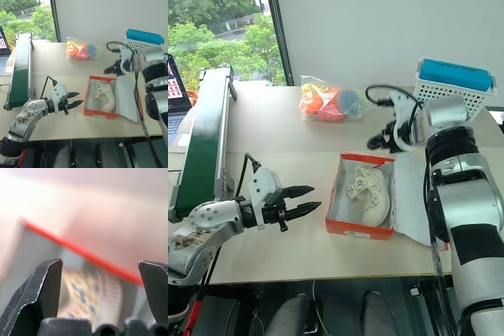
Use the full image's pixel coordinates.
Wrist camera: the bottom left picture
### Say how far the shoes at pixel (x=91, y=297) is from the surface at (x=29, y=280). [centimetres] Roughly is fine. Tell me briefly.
Straight line: 10 cm.

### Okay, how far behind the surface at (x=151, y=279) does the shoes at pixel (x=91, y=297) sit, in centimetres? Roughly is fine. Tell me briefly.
8 cm.

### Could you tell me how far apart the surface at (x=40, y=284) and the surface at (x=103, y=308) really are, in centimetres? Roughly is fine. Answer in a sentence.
My estimate is 11 cm.

